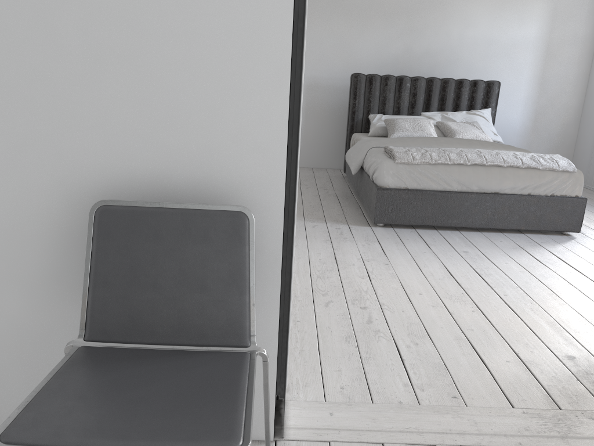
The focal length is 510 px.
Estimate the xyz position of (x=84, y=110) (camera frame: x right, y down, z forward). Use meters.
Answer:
(-0.56, -0.29, 1.35)

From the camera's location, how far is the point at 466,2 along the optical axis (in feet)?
19.5

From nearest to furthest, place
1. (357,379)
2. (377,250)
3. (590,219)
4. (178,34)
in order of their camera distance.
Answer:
1. (178,34)
2. (357,379)
3. (377,250)
4. (590,219)

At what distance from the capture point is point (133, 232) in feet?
4.29

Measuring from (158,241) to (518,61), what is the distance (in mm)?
6010

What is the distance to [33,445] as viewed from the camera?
3.07 feet

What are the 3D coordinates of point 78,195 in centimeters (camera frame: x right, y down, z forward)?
(-60, -7, 141)

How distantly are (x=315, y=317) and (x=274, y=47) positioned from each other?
1522 millimetres

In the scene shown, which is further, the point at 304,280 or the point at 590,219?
the point at 590,219

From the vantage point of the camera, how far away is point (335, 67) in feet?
20.1

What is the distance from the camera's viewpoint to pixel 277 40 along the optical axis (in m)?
1.31

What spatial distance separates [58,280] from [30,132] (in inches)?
16.6

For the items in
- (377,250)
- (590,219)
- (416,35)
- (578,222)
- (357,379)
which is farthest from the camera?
(416,35)

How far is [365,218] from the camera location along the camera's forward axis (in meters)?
4.29

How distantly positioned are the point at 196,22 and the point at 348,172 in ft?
14.5

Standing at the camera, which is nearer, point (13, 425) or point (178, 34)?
point (13, 425)

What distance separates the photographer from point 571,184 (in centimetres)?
397

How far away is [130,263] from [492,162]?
328 cm

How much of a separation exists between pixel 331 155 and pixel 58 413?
5598 millimetres

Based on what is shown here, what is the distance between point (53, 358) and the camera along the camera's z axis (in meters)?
1.55

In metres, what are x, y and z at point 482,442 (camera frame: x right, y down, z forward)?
(0.61, 0.72, 1.68)

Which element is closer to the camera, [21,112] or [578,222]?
[21,112]

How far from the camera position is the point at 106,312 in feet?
4.31
